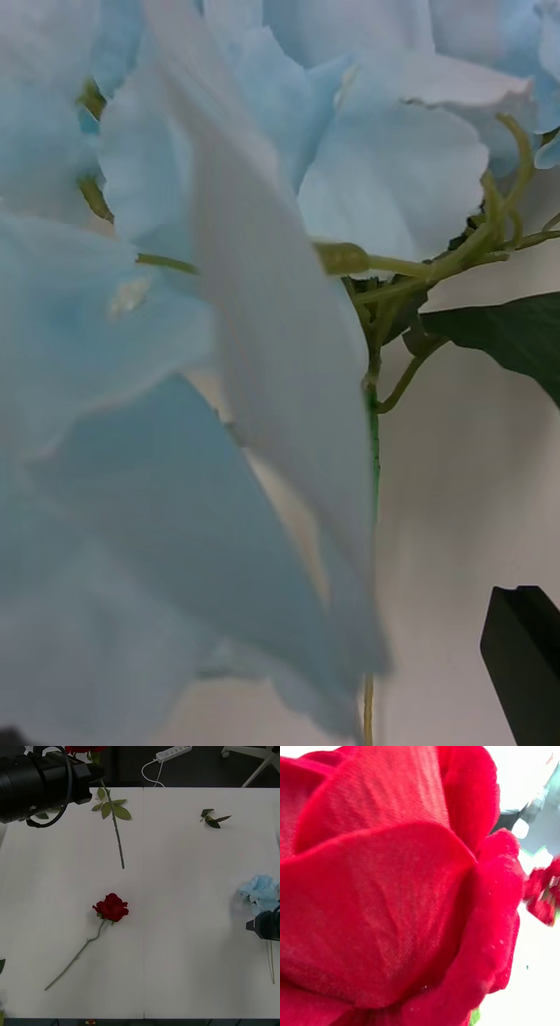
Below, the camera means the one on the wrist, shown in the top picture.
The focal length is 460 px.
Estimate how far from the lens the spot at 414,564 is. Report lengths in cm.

Around 15.5 cm.

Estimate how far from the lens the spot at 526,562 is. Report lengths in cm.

Around 15.4 cm.

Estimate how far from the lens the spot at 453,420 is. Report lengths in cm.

Around 14.3 cm.

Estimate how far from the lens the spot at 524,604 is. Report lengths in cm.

Around 8.5 cm.

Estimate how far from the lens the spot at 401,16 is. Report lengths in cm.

Around 6.6 cm.

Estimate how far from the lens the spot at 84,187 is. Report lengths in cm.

Around 9.2 cm.

